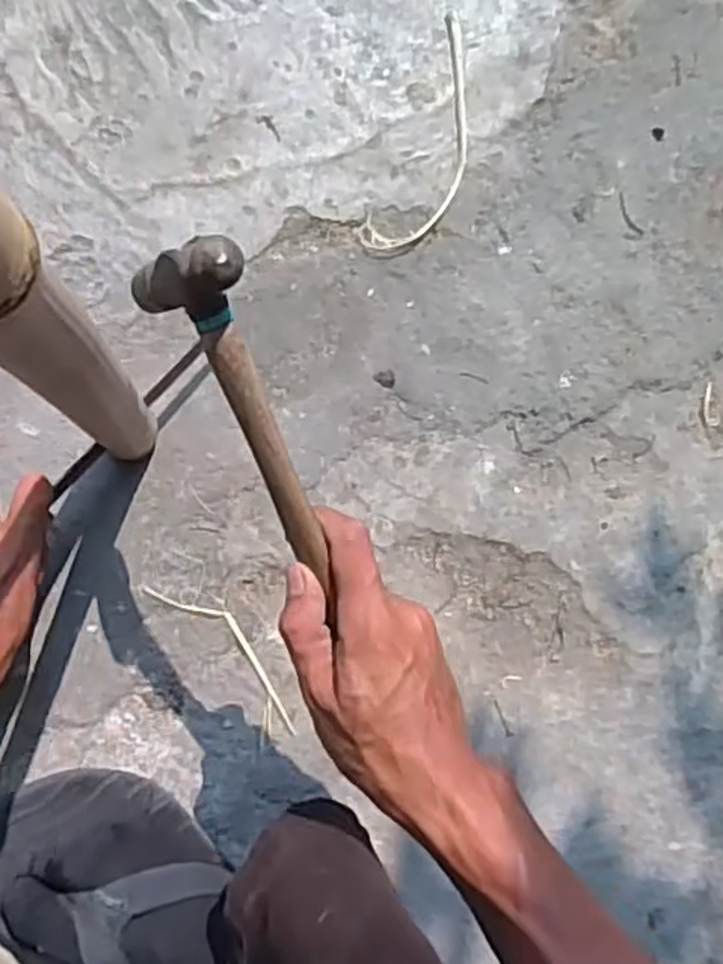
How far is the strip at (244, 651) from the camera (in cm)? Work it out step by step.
Edge pixels: (142, 586), (296, 733)
Actual size ≈ 14.7 cm
Apparent size = √((296 − 142)² + (733 − 586)²) = 213 px
Focal length ≈ 850 px
Distance from the camera = focal length × actual size / apparent size = 850 × 14.7 / 213 = 58.7 cm
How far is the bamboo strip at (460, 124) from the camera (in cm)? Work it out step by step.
Edge pixels: (461, 23), (366, 251)
Actual size ≈ 18.2 cm
Apparent size = √((461 − 366)² + (251 − 23)²) = 247 px
Distance from the camera = focal length × actual size / apparent size = 850 × 18.2 / 247 = 62.6 cm
